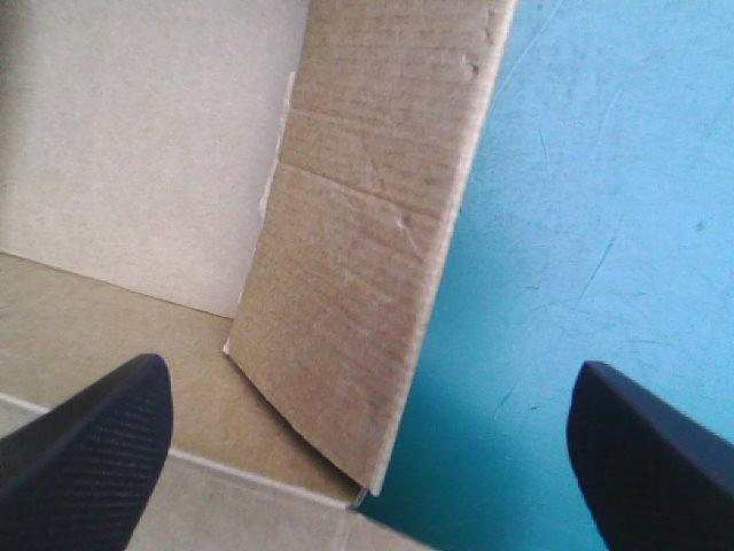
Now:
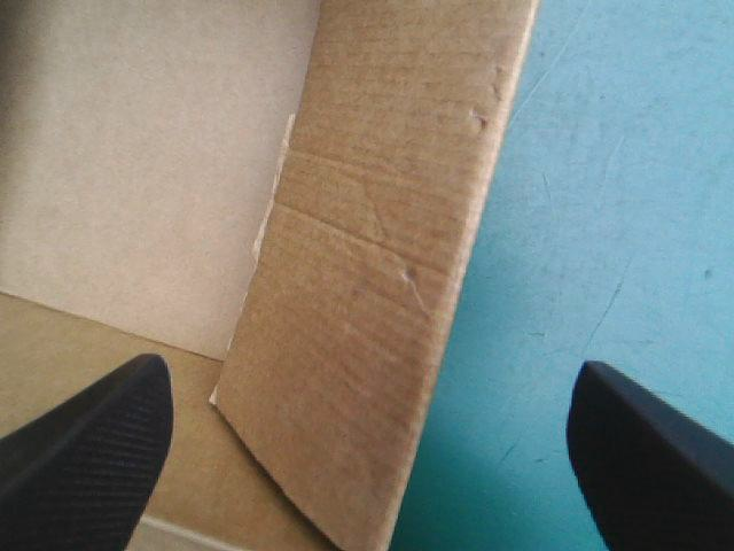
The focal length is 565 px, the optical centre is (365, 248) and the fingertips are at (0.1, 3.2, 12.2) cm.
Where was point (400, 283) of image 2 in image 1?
[396, 230]
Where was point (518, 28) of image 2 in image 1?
out of view
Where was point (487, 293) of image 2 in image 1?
[484, 249]
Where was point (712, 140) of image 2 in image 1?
[709, 93]
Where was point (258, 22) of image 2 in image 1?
out of view
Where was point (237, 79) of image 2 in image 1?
[230, 36]
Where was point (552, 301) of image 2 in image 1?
[546, 255]
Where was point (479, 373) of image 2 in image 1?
[476, 326]
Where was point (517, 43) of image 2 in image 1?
out of view
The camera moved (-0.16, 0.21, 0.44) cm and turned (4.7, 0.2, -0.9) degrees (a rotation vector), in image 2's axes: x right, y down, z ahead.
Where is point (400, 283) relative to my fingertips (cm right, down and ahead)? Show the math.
Same point in image 1: (396, 230)
Lens distortion: small
Without the rotation = (396, 230) rotated by (-4.7, -0.2, 0.9) degrees = (394, 277)
Shift in x = 394 - 400 = -6 px, too small to triangulate
Depth by eye ≈ 15.3 cm
Right of the camera = (x - centre x) * depth / focal length = (400 - 365) * 15.3 / 565 = 0.9 cm
Down from the camera = (y - centre y) * depth / focal length = (283 - 248) * 15.3 / 565 = 0.9 cm
From the fingertips = (right, down, depth) - fingertips = (0.9, 0.9, 15.3) - (0.1, 3.2, 12.2) = (0.8, -2.3, 3.1) cm
Between the fingers? no
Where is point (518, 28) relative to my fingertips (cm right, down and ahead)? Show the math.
Same point in image 1: out of view, so can't triangulate
Depth by eye ≈ 13.8 cm
Right of the camera = (x - centre x) * depth / focal length = (518 - 365) * 13.8 / 565 = 3.7 cm
Down from the camera = (y - centre y) * depth / focal length = (28 - 248) * 13.8 / 565 = -5.4 cm
From the fingertips = (right, down, depth) - fingertips = (3.7, -5.4, 13.8) - (0.1, 3.2, 12.2) = (3.6, -8.6, 1.6) cm
Between the fingers? no
